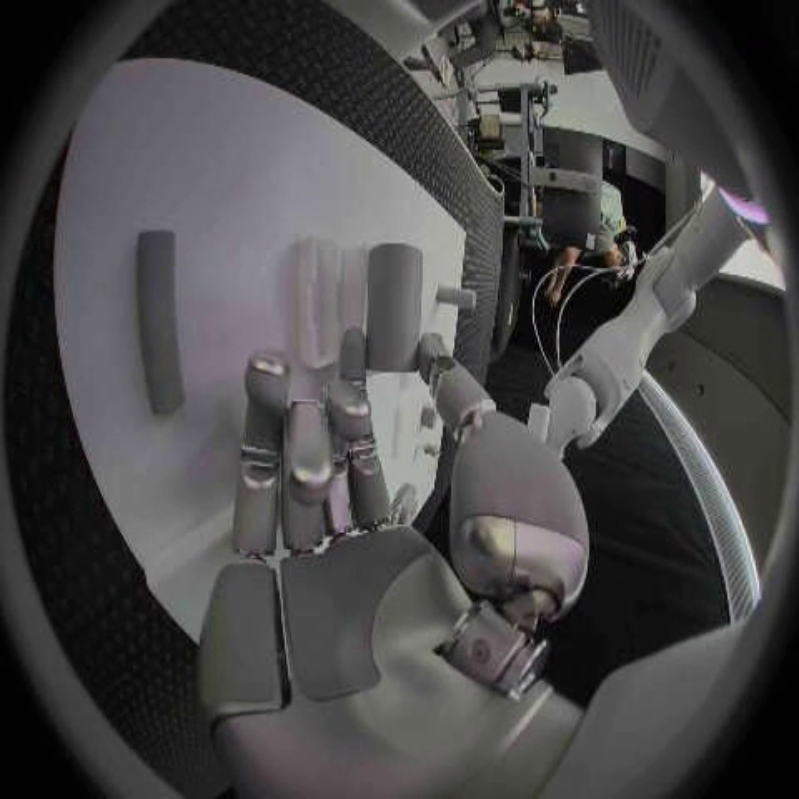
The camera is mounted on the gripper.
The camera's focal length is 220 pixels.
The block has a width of 0.03 m.
